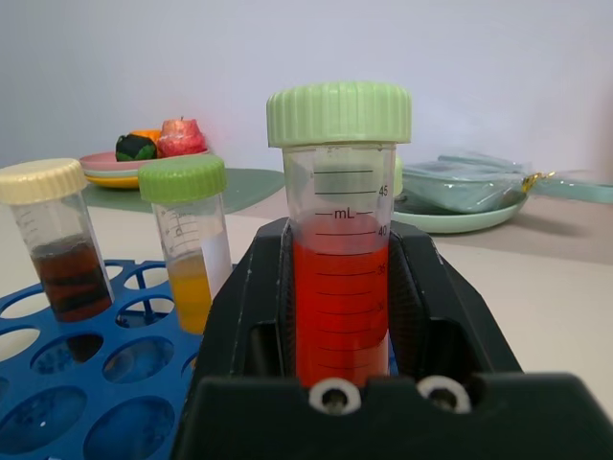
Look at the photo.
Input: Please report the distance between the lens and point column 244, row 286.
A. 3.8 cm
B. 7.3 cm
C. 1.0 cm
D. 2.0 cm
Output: B
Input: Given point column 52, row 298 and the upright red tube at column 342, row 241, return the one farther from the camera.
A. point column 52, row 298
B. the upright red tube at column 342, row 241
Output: A
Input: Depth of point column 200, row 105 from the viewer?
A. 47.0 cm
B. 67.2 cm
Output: B
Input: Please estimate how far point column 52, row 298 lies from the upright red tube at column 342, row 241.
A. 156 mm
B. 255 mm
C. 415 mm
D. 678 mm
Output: A
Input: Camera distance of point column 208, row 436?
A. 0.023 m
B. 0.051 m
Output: B
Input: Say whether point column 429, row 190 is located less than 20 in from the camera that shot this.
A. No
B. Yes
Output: B
